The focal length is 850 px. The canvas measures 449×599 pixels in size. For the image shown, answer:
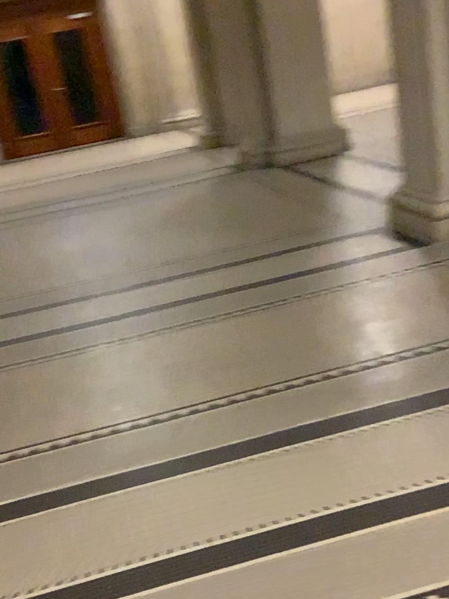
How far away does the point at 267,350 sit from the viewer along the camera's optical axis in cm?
384

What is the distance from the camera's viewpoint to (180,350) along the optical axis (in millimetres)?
4053

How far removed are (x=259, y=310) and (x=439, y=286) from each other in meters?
0.91

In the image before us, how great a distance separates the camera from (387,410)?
3.05 m

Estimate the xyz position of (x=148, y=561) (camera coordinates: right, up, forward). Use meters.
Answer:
(-0.22, -0.75, 2.38)

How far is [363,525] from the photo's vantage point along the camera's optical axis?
237 cm

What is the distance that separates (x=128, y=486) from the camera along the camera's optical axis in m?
2.85

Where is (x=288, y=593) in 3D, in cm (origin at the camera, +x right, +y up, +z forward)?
(16, -75, 213)

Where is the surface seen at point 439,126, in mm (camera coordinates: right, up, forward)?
(1244, 995, 5002)

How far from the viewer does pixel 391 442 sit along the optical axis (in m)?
2.81

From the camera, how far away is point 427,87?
507 centimetres

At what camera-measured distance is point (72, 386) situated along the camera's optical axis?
3.85 metres

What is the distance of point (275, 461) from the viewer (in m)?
2.83
